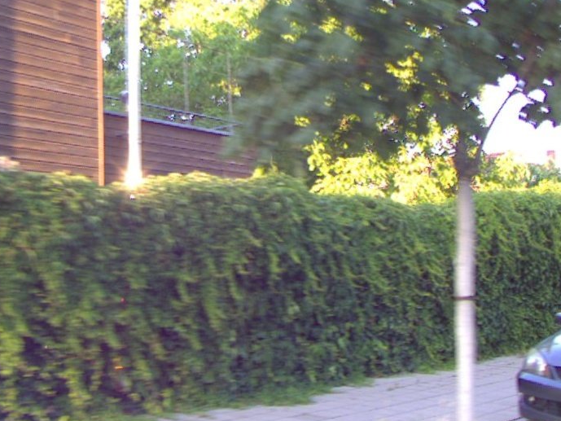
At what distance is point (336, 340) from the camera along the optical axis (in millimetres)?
10258

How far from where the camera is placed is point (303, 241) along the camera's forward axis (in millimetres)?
9564

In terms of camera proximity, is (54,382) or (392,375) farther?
(392,375)

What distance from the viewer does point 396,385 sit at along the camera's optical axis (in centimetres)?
1008

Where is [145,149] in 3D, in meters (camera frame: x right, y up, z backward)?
(-2.09, 0.92, -12.43)

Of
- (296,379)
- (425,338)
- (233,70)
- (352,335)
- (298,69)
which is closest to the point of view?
(298,69)

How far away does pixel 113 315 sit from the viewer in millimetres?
7487

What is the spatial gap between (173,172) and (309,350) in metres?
2.75

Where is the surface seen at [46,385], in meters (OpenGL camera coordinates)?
(-2.01, -1.46, -6.73)

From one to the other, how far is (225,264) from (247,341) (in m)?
1.02

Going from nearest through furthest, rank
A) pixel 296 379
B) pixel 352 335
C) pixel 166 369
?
pixel 166 369 → pixel 296 379 → pixel 352 335

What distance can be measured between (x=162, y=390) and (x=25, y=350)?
5.64ft

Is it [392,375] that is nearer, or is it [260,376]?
[260,376]

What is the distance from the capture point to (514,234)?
550 inches

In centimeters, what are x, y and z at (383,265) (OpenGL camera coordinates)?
(131, -72, -1114)

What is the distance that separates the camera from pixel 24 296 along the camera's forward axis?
274 inches

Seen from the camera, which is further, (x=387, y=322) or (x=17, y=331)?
(x=387, y=322)

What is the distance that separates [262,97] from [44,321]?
3674mm

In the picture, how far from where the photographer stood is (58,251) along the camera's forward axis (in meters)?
6.79

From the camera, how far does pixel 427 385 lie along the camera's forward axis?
10.2 m

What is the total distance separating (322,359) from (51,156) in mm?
4385

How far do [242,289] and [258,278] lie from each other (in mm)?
359

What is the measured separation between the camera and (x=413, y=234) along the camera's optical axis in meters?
11.3
